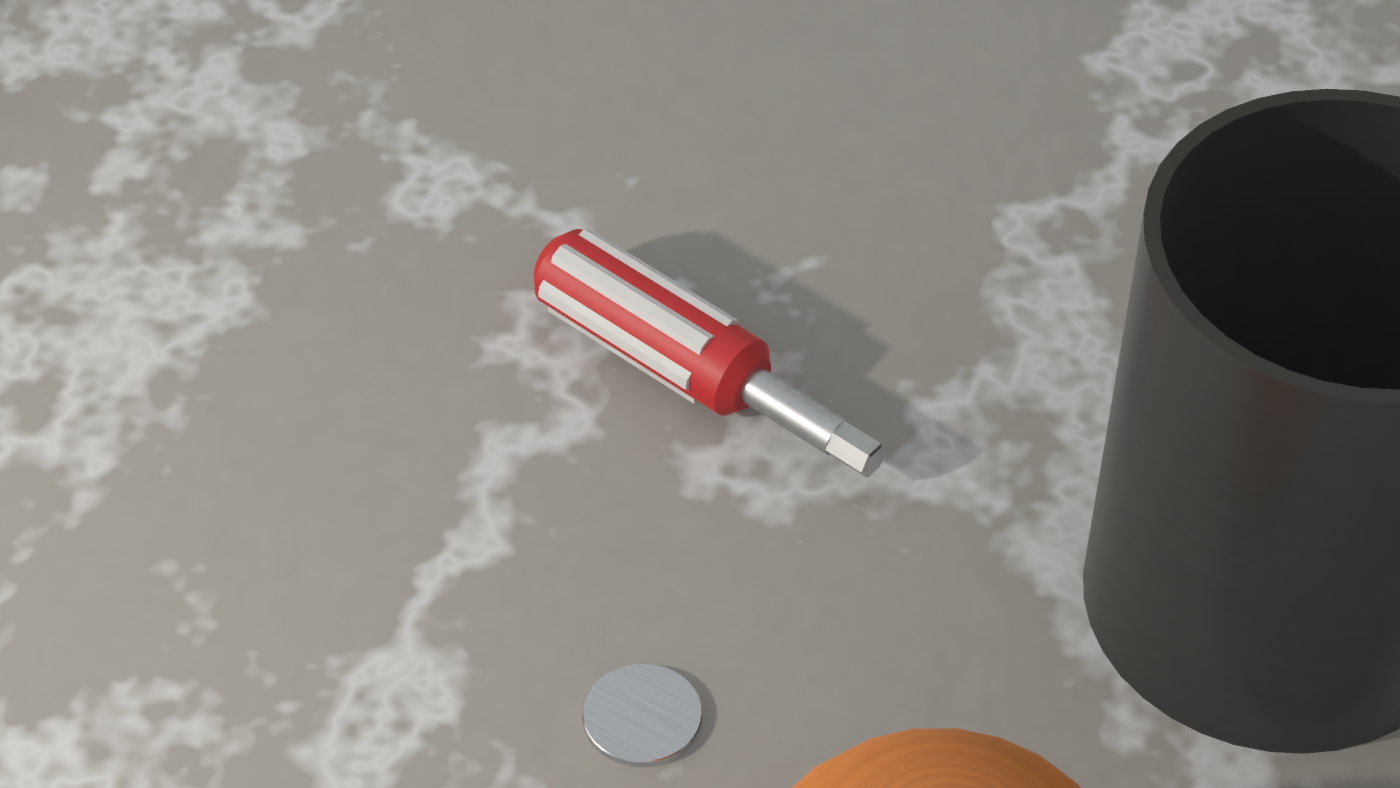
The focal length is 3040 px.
What distance is there between the spot at x=1181, y=663 and the coin at x=642, y=715 (cm)?
~10.5 cm
Looking at this photo, what's the depth of the screwdriver at x=684, y=341 (cm)?
Its depth is about 64.1 cm.
Estimate the camera's range to the coin at x=642, y=715. In cm, please.
Depth: 59.8 cm.
The spot at x=592, y=710 is how far from the camera (cm)?
Depth: 59.8 cm.
Of the spot at x=1388, y=81 and the spot at x=1358, y=130, which sits deeper in the scene?
The spot at x=1388, y=81 is further.
If I'm looking through this camera, how far away is the spot at x=1181, y=663 (cm)?
58.7 cm, roughly.
